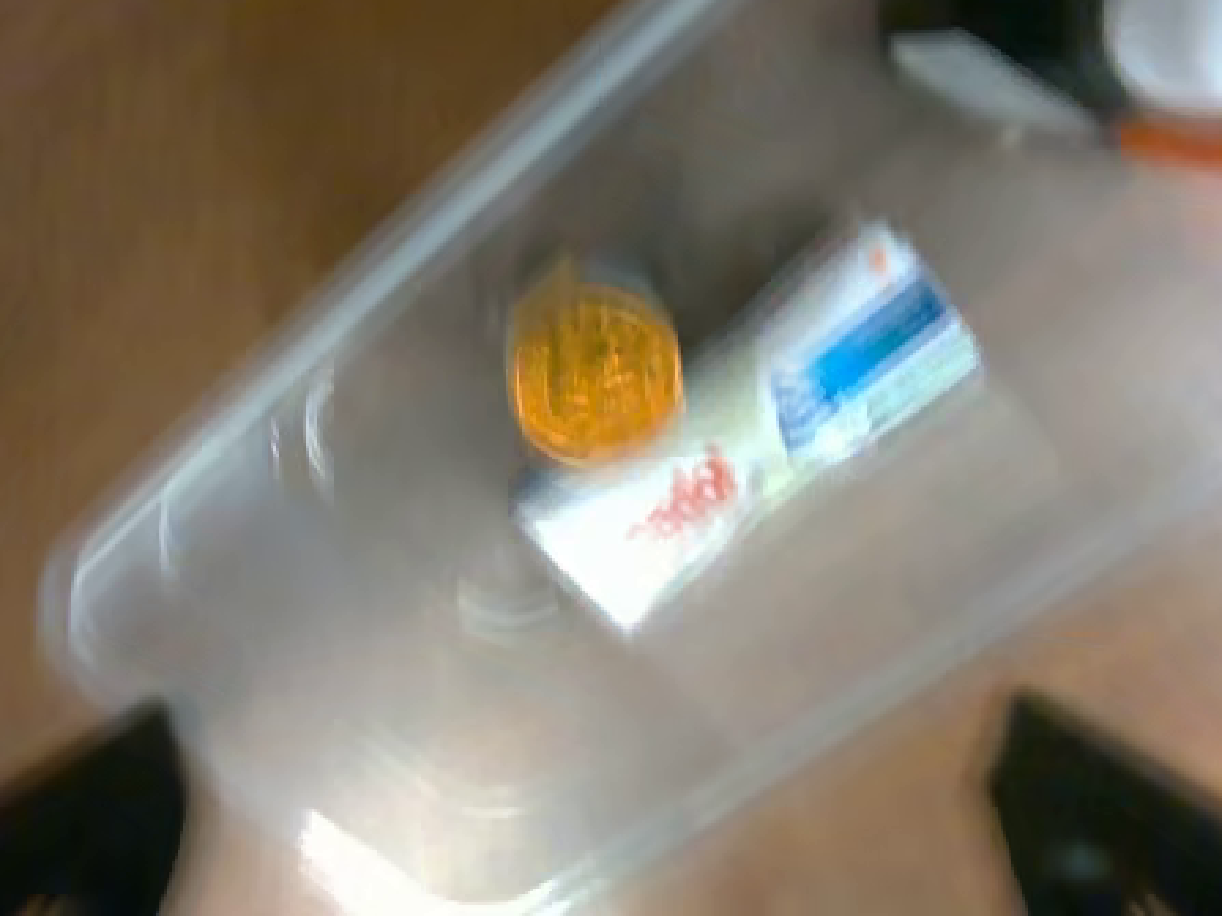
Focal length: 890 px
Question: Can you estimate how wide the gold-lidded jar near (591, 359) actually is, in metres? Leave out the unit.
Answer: 0.039

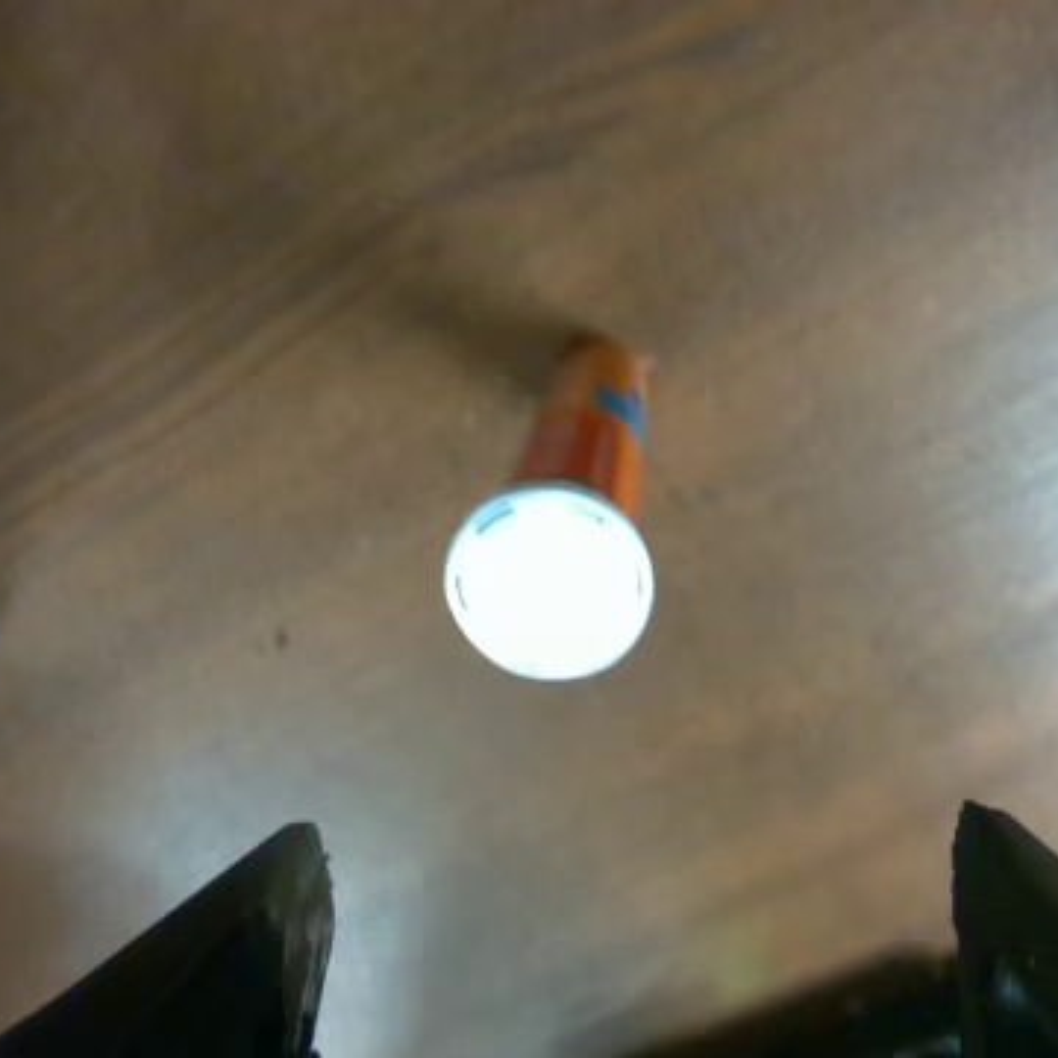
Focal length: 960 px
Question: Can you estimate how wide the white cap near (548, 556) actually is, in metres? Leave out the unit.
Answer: 0.034

